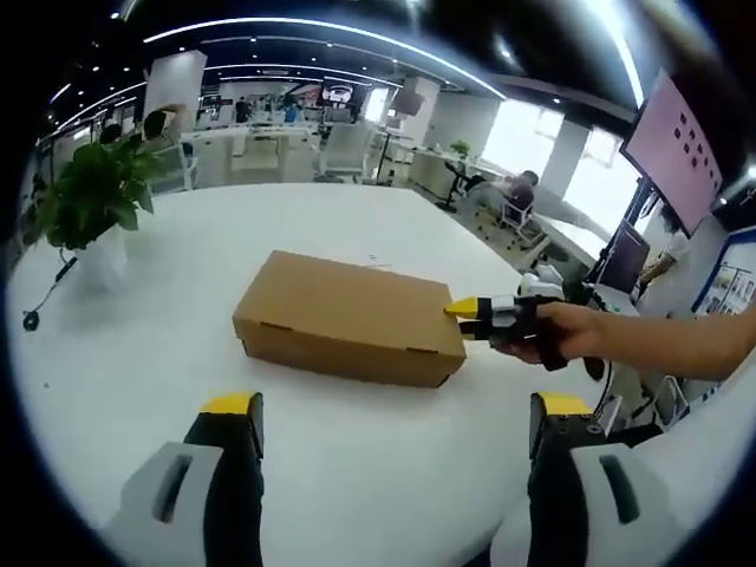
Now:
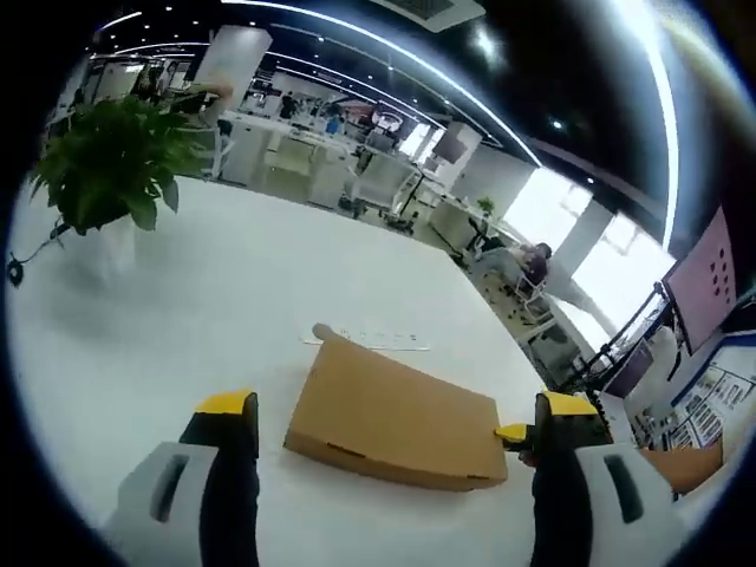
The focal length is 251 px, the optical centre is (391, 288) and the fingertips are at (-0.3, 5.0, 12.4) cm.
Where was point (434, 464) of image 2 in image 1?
[369, 337]
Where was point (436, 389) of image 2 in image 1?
[383, 279]
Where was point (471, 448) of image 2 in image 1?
[417, 324]
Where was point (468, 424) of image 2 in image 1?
[417, 305]
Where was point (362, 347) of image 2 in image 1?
[309, 257]
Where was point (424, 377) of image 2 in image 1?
[371, 271]
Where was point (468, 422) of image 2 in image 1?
[417, 304]
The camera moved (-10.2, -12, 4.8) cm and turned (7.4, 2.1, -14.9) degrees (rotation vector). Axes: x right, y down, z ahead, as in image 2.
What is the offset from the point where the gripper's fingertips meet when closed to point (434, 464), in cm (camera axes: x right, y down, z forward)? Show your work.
Match in image 1: (369, 337)
Lens distortion: too large to triangulate
Estimated depth ≈ 23.8 cm
Right of the camera ≈ 5.0 cm
Down from the camera ≈ 20.6 cm
From the fingertips = (right, down, depth) − fingertips = (5.0, 20.6, 23.8) − (-0.3, 5.0, 12.4) = (5.3, 15.6, 11.4) cm
Is that point where the fingertips would close? no
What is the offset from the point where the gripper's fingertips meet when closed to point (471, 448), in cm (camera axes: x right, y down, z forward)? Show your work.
Match in image 1: (417, 324)
Lens distortion: too large to triangulate
Estimated depth ≈ 27.8 cm
Right of the camera ≈ 10.9 cm
Down from the camera ≈ 21.6 cm
From the fingertips = (right, down, depth) − fingertips = (10.9, 21.6, 27.8) − (-0.3, 5.0, 12.4) = (11.2, 16.6, 15.4) cm
Is that point where the fingertips would close? no
